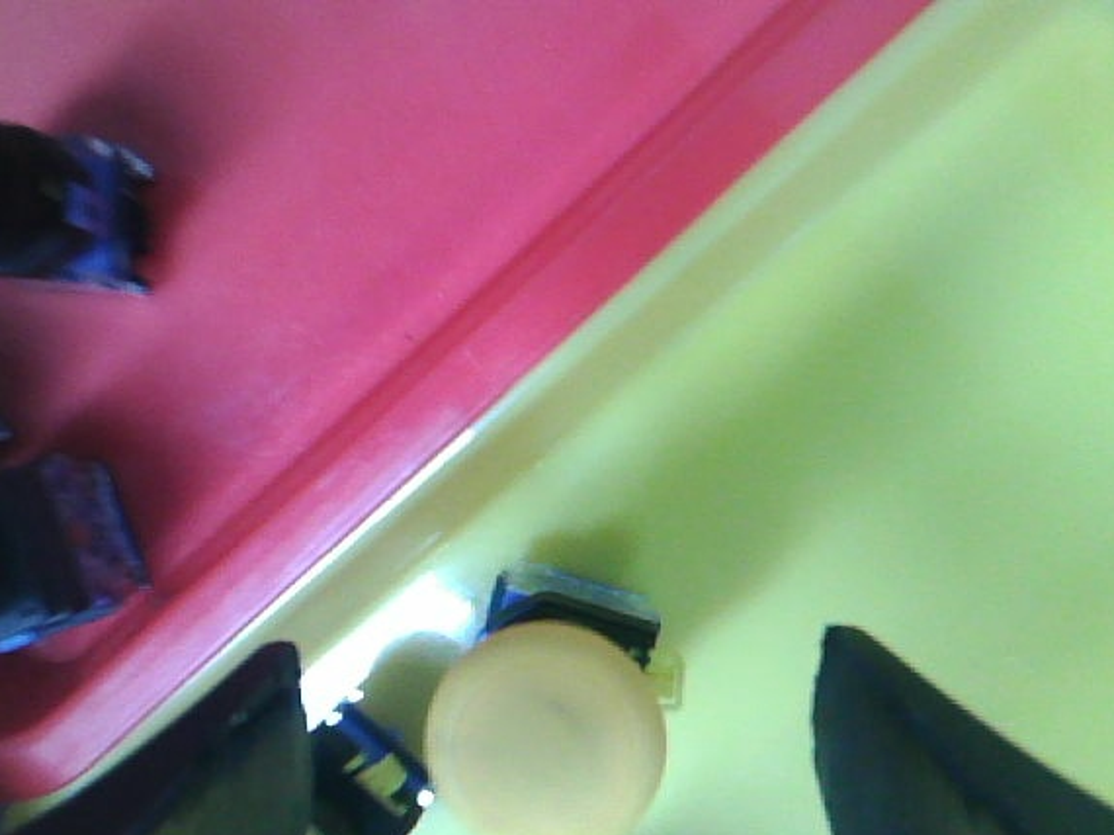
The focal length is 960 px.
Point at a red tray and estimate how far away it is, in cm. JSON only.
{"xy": [425, 176], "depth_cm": 22.3}
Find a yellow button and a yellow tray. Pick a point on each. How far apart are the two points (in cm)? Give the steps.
Yellow button: pixel (544, 732), depth ≈ 15.2 cm
Yellow tray: pixel (911, 394), depth ≈ 21.9 cm
Offset in the image plane ≈ 10.0 cm
Depth offset = 21.9 - 15.2 = 6.7 cm
Total distance = sqrt(offset in the image plane^2 + depth offset^2) = sqrt(10.0^2 + 6.7^2) = 12.0 cm
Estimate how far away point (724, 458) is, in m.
0.222
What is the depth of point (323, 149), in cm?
22.4
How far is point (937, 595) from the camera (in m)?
0.220
